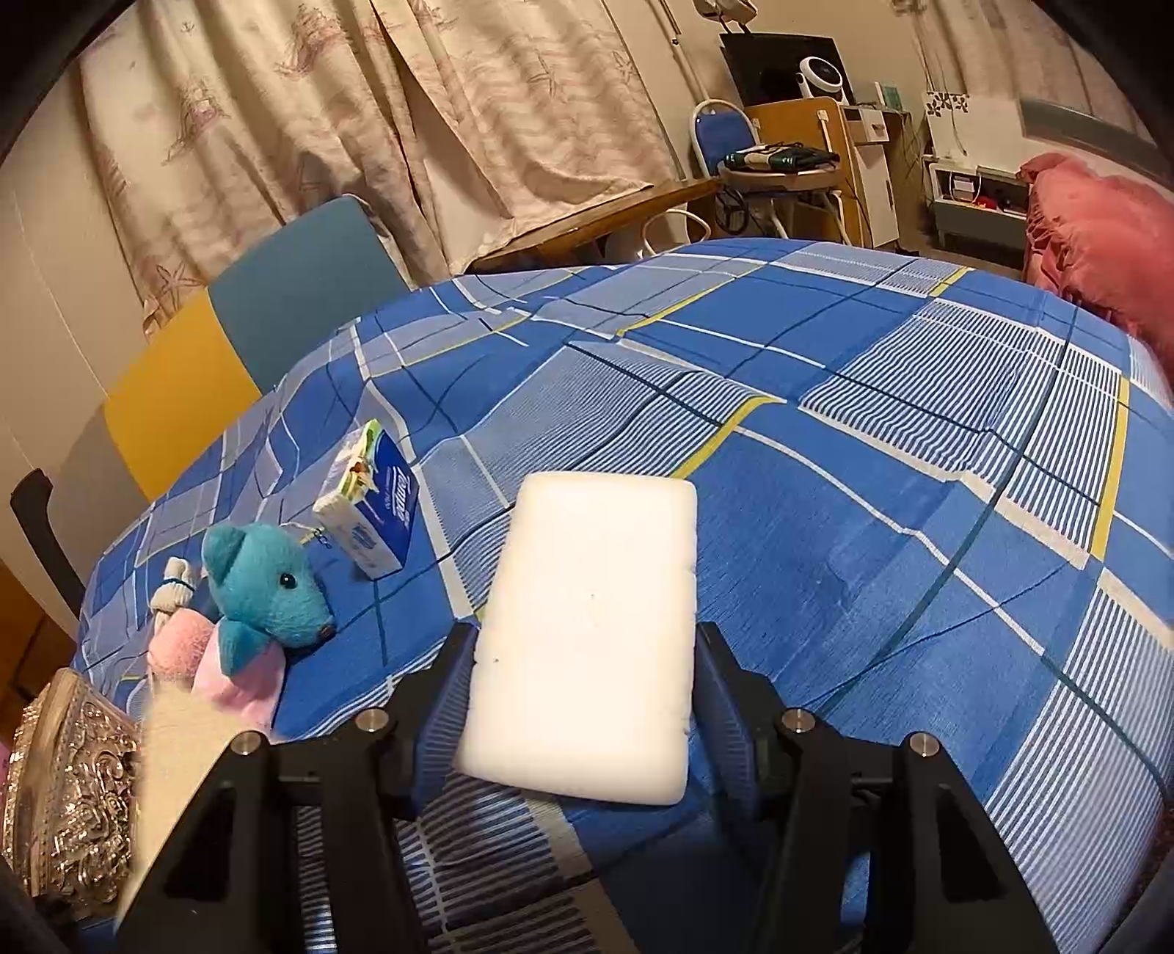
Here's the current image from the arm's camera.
> Tell me the distance from the viewpoint to the white sponge at (595, 588). Answer in centimetres.
12.0 cm
> Jaw opening for the white sponge at (595, 588), in centimetres?
5.7 cm
